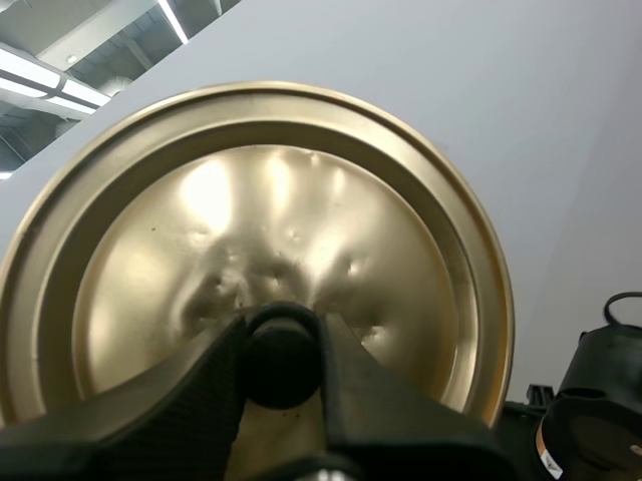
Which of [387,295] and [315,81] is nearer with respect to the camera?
[387,295]

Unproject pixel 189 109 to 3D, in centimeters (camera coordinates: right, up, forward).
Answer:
(-5.7, 5.3, 15.9)

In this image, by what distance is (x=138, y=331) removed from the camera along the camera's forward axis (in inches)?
6.11

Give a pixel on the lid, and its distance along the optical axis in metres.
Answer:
(272, 221), 0.165 metres

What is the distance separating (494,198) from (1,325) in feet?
1.584

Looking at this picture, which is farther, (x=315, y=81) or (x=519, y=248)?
(x=519, y=248)

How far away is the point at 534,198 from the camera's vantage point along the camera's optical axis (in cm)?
49.9

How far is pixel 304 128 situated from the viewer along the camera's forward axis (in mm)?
167

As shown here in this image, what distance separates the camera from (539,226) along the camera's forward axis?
0.510 meters

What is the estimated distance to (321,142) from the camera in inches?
6.73

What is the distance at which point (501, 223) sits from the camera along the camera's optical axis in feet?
1.631

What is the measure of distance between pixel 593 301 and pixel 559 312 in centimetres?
5.5

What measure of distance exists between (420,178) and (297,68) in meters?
0.300

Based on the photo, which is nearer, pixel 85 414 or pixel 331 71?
pixel 85 414

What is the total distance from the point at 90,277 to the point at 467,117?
0.427 meters

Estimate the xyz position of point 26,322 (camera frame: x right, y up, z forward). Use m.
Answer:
(-0.113, -0.031, 0.144)

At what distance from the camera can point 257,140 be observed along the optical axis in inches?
6.68

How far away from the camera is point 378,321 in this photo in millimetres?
167
